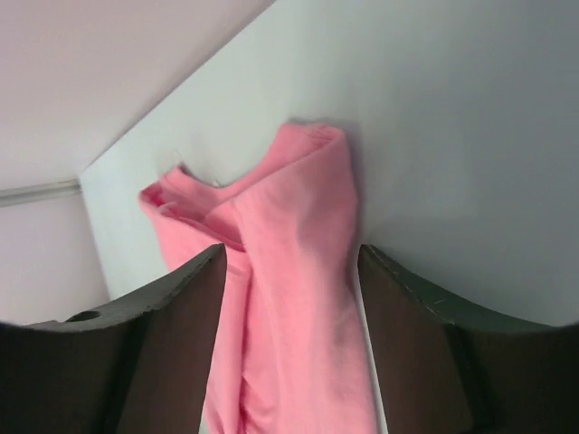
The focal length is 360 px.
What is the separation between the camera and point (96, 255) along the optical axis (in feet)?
2.730

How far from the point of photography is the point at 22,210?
0.746 metres

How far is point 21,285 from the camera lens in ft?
2.426

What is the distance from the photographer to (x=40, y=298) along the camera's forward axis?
75.8 centimetres

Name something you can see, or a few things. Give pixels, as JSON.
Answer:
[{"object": "shirt", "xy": [289, 209]}]

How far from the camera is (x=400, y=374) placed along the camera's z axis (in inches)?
3.90

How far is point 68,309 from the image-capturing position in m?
0.790
